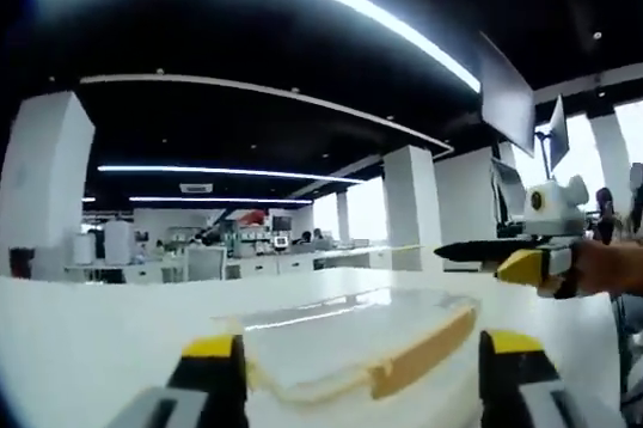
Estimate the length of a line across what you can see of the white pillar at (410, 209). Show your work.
Real size: about 102.3 cm
Opposite edges: (388, 211), (438, 207)
Size in pixels = sqrt((438 - 388)^2 + (211 - 207)^2) = 50 px
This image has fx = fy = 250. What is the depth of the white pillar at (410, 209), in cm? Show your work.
Depth = focal length * real size / size in pixels = 250 * 102.3 / 50 = 511.5 cm
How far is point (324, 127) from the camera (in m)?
3.874
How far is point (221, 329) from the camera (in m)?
0.357
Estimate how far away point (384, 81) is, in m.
2.848
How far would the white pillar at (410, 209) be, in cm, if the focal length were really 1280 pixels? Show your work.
Depth = focal length * real size / size in pixels = 1280 * 102.3 / 50 = 2618.9 cm
